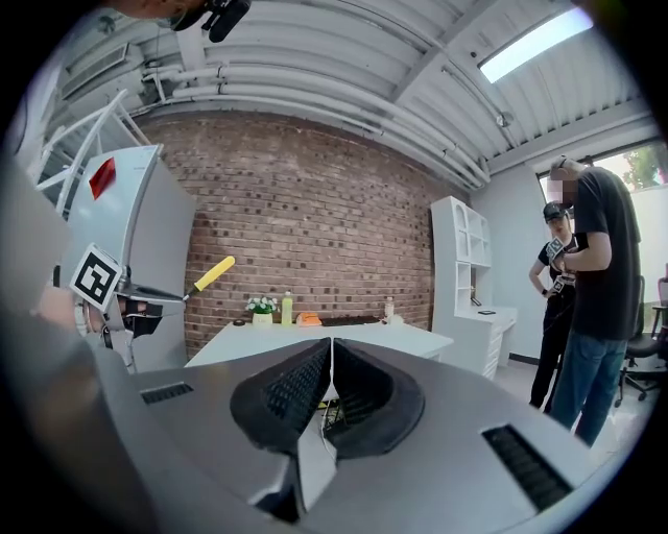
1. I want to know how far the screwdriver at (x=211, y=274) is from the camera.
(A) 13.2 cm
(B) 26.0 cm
(B) 26.0 cm
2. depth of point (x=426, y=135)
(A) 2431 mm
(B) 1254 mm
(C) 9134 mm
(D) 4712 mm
(B) 1254 mm
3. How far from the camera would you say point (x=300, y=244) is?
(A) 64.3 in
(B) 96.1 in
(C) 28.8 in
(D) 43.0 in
(D) 43.0 in
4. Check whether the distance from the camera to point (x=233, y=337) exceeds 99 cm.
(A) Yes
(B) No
(B) No
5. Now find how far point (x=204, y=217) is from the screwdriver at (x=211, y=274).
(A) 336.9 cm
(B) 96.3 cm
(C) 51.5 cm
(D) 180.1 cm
(B) 96.3 cm
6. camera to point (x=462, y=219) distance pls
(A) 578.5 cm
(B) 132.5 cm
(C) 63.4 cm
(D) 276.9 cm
(B) 132.5 cm
